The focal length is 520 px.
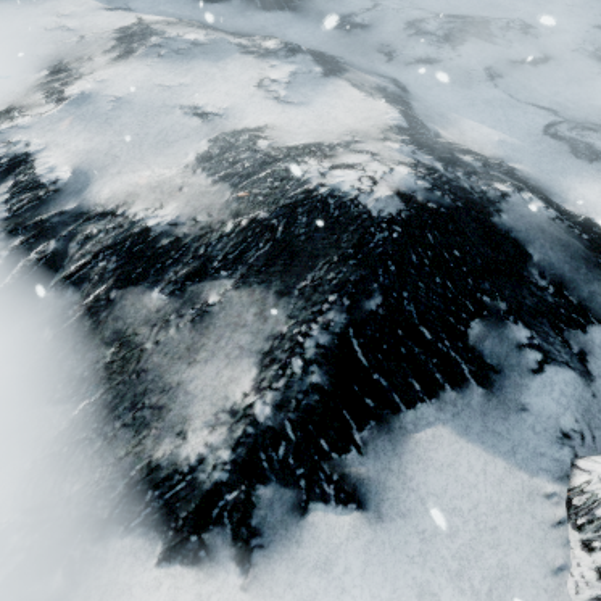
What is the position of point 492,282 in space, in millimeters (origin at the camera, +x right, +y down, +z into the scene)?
(1482, -136, 3956)

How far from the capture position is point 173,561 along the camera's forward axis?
111 inches

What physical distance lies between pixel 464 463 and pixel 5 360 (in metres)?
3.31

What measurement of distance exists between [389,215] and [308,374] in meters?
1.47

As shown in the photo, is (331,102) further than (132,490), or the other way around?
(331,102)

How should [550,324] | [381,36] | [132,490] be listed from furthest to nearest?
[381,36], [550,324], [132,490]

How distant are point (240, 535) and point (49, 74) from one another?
6.45 m

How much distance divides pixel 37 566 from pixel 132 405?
39.5 inches

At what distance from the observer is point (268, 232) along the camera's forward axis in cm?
403

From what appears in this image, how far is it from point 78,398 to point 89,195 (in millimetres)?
2089

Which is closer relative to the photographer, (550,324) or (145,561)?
(145,561)

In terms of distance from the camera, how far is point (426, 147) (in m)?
5.19

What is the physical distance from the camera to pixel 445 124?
6.34 m

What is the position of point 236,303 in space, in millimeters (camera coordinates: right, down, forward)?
(-465, 24, 3746)

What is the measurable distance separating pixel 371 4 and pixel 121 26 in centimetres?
442

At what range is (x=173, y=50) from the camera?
22.2 feet

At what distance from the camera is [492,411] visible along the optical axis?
3.44 metres

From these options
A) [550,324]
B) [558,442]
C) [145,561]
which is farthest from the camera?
[550,324]

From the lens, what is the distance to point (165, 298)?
3.90 m

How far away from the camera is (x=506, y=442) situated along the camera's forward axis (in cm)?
331

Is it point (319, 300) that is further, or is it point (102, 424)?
point (319, 300)

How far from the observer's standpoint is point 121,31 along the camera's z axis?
773 cm

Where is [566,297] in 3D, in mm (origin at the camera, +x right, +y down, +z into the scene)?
(2115, -25, 4067)
